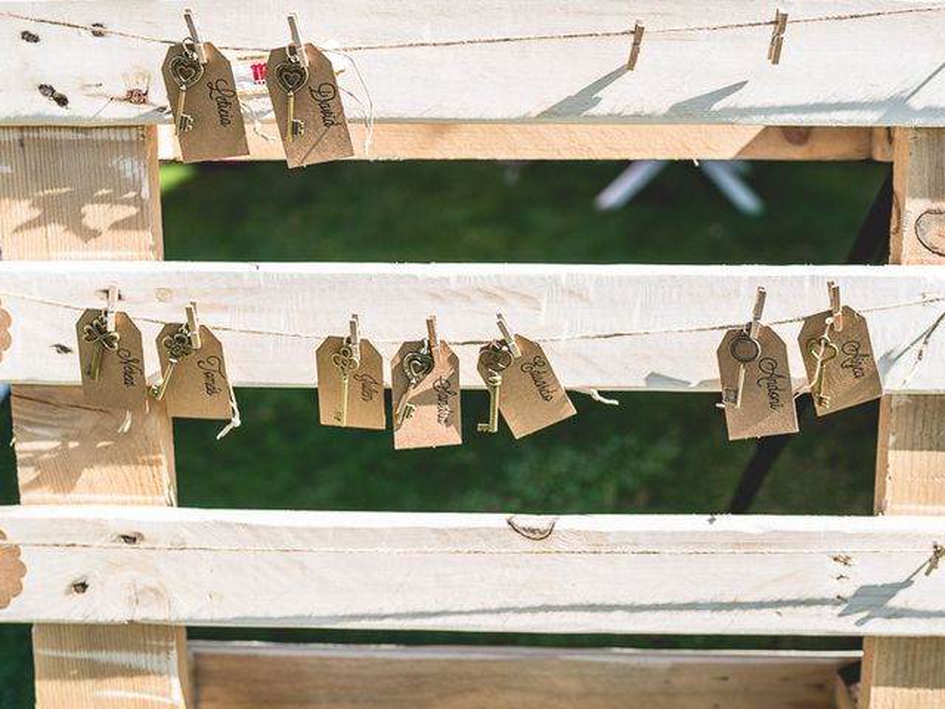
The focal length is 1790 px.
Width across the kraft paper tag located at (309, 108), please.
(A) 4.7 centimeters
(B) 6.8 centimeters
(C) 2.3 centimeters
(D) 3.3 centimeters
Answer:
A
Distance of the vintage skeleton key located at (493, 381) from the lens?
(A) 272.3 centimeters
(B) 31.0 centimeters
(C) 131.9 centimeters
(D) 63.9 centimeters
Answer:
C
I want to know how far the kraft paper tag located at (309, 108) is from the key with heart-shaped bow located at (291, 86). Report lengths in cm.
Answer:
2.0 centimeters
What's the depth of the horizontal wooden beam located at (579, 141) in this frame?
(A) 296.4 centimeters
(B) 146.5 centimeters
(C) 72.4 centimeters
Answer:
B
